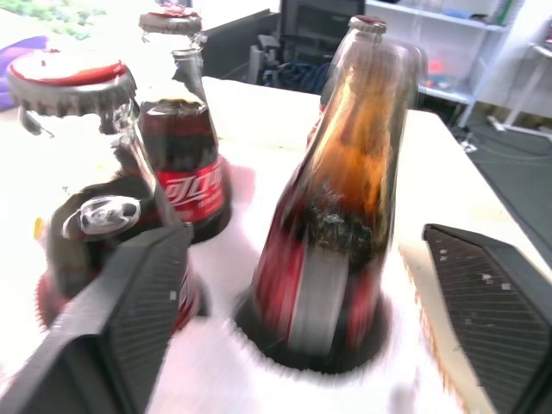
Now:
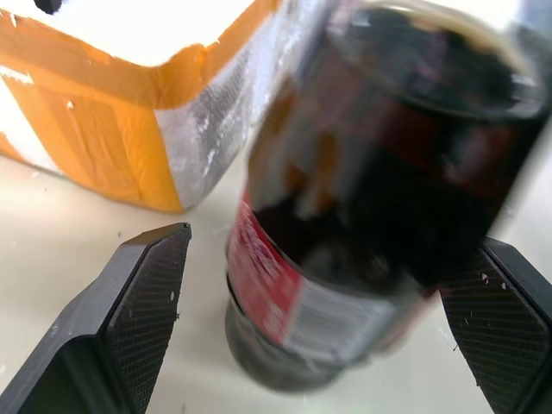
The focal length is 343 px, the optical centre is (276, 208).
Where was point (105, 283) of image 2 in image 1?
moved
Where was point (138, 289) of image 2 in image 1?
on the gripper
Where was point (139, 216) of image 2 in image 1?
out of view
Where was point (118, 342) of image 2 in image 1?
on the gripper
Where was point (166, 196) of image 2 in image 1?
out of view
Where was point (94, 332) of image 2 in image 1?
on the gripper
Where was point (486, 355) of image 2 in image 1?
on the gripper
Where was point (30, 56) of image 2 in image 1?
out of view
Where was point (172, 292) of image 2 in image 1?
on the gripper
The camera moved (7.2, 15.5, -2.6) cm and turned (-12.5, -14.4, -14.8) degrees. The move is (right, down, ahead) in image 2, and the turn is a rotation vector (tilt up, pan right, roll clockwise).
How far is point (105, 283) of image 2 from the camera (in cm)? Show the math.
Same point in image 1: it moved, so can't triangulate
Depth by eye ≈ 6.5 cm
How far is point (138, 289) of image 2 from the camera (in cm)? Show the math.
Same point in image 1: it moves with the camera, so can't triangulate
Depth by eye ≈ 6.7 cm
